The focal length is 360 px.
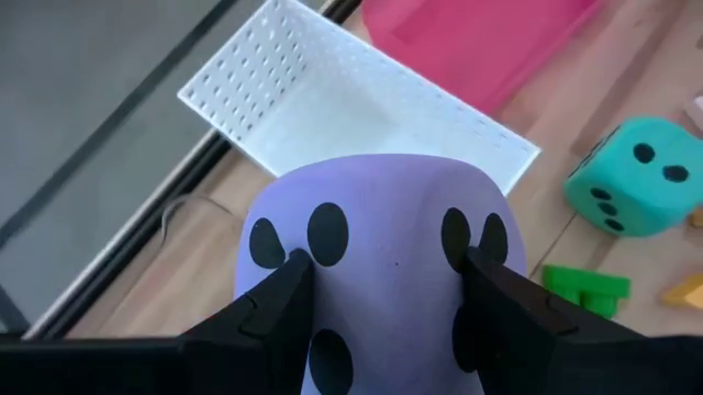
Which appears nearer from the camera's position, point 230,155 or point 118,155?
point 230,155

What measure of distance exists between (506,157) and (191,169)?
35.3cm

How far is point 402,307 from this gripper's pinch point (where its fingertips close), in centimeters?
2.8

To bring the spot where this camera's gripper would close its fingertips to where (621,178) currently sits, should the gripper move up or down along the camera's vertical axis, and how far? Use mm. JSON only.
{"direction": "up", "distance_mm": 38}

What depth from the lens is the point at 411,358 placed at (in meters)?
0.080

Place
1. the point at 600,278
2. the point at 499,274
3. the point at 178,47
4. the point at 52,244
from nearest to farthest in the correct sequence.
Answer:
the point at 499,274 < the point at 600,278 < the point at 52,244 < the point at 178,47

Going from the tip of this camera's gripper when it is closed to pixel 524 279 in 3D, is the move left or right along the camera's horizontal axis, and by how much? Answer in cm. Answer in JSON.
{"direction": "right", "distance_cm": 2.9}

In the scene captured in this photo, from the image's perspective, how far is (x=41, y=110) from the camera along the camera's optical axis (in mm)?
1463

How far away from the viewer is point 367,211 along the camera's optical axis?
0.088 m

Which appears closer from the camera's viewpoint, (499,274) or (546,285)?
(499,274)

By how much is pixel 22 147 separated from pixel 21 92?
270mm

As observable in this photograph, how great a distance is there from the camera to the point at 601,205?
32.7 cm

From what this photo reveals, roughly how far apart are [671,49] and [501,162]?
0.284 metres

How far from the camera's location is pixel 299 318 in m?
0.079

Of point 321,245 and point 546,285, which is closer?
point 321,245

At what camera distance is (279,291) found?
77 mm

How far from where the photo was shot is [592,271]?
1.146 ft

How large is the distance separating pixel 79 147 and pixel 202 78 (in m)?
1.415

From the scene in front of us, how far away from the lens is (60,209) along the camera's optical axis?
1.321 m

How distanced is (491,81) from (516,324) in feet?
1.335

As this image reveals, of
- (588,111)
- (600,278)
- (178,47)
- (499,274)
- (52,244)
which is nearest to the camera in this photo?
(499,274)

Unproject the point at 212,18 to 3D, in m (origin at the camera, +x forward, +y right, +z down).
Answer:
(1.447, -0.582, -0.751)

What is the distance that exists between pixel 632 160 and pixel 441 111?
165 millimetres

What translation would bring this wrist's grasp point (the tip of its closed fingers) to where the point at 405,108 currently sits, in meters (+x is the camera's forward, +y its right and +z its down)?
(0.246, 0.041, -0.112)

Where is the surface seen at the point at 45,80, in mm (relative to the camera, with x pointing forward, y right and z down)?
(1502, -1318, -514)

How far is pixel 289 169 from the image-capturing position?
41.6 cm

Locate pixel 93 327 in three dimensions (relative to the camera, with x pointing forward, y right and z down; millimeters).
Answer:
(403, -299, 145)
